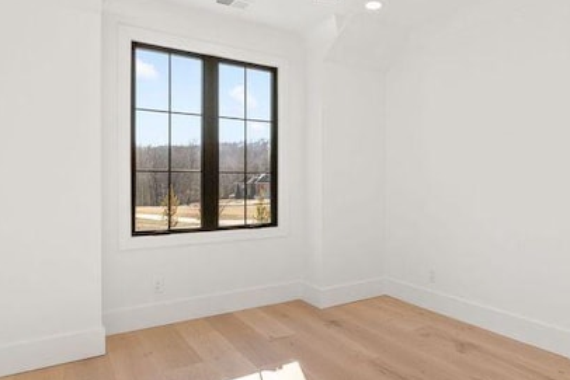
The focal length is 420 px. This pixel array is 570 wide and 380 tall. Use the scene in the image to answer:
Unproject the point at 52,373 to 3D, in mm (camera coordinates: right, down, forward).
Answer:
(-1393, 1123, 2834)

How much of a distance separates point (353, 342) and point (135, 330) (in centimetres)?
171

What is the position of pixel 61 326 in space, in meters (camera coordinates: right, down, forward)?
(-1.42, 0.88, 2.98)

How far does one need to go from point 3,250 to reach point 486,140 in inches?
135

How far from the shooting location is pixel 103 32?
3359mm

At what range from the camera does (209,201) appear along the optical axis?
3.88 metres

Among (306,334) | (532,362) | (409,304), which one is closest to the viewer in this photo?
(532,362)

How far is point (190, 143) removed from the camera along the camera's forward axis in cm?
381

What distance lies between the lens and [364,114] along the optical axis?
4.14 meters

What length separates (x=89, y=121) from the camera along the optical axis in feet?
10.00

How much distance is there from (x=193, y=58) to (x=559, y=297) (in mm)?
3476

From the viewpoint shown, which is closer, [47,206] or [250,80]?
[47,206]

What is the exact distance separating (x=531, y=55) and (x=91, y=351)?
146 inches

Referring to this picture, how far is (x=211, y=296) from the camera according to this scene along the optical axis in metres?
3.82

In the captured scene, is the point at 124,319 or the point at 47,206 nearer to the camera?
the point at 47,206

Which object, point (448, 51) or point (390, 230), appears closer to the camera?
point (448, 51)

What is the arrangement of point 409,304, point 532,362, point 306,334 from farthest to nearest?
point 409,304 > point 306,334 > point 532,362

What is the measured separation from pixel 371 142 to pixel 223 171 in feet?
4.87

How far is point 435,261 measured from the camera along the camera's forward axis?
3681mm

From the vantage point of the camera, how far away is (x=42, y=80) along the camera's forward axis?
9.56 ft

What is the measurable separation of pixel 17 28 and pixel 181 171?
4.84ft

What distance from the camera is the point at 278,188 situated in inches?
163

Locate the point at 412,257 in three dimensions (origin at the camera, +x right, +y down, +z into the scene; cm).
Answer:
(124, 66, 395)
